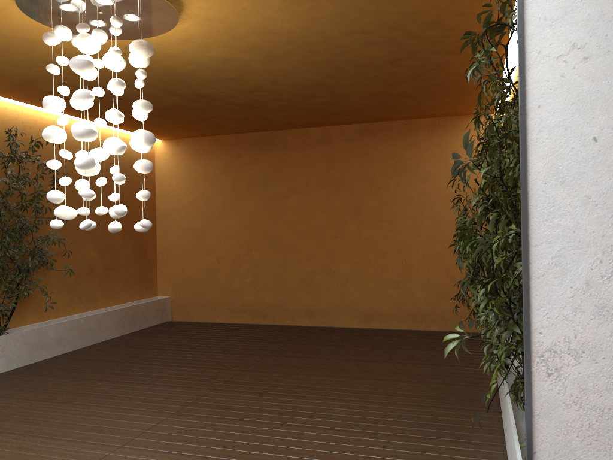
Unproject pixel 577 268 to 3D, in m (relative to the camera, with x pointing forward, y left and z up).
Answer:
(1.78, -0.91, -0.13)

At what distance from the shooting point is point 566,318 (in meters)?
1.79

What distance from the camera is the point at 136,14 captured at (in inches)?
140

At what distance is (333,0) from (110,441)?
3.40 metres

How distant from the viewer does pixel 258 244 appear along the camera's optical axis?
8.31m

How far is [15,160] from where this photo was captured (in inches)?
243

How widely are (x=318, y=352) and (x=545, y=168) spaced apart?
4808 millimetres

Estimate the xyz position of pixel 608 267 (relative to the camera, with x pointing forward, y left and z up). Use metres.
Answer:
(1.75, -0.99, -0.12)

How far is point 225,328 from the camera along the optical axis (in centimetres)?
793

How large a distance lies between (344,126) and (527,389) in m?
6.40

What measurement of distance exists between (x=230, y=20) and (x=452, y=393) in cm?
355

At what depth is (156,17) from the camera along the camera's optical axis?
3.60 meters

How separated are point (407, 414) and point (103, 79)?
423 cm

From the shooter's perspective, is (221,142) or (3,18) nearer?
(3,18)

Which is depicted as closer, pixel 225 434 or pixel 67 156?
pixel 67 156

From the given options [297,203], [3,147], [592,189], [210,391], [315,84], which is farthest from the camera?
[297,203]

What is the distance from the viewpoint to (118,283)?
7894 millimetres

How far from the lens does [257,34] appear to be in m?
4.15

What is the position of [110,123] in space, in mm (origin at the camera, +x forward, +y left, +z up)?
(7419, 2740, 1485)

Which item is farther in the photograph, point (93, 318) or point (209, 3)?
point (93, 318)

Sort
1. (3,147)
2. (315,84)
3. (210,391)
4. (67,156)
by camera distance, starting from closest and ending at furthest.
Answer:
(67,156) → (210,391) → (315,84) → (3,147)

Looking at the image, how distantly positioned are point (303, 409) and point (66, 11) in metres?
3.38

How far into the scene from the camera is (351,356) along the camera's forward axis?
6.06 m
